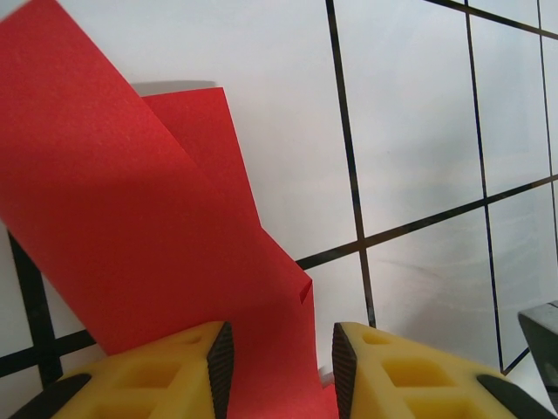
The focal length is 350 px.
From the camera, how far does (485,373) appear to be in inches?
2.54

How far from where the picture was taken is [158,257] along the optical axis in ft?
0.268

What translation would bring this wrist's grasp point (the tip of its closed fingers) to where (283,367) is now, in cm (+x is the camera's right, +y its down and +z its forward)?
(0.1, 1.3, 0.9)

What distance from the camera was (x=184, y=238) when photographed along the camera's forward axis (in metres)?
0.085

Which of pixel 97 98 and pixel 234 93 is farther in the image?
pixel 234 93

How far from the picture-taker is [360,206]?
5.07 inches

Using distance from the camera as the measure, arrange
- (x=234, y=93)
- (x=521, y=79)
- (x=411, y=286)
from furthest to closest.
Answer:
(x=521, y=79), (x=411, y=286), (x=234, y=93)

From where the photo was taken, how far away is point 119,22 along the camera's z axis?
0.082 m

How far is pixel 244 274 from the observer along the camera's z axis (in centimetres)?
9.5

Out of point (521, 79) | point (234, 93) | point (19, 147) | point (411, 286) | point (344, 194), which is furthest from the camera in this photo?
point (521, 79)

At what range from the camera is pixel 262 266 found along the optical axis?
98mm

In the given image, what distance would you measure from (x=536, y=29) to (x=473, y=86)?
0.102 metres

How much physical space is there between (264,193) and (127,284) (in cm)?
4.6

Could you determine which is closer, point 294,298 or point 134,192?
point 134,192

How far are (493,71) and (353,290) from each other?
15.8cm

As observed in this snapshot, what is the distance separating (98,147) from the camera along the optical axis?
75mm

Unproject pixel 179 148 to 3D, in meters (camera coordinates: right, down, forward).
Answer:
(-0.024, -0.015, 0.084)

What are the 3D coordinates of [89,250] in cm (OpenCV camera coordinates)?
(-4.1, 0.9, 7.4)

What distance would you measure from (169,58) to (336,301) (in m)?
0.092

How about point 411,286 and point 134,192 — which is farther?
point 411,286

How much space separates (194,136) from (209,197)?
0.054 feet

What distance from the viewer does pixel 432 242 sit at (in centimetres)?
15.6

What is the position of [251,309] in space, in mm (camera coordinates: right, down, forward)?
(-7, 27, 96)

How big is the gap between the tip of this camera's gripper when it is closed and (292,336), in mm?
12

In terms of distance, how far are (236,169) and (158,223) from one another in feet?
0.088

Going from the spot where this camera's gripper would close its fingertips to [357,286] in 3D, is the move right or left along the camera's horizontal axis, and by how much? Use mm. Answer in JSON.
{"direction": "right", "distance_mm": 28}

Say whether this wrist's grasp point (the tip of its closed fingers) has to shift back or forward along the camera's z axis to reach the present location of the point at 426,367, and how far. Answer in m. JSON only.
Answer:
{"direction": "back", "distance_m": 0.023}
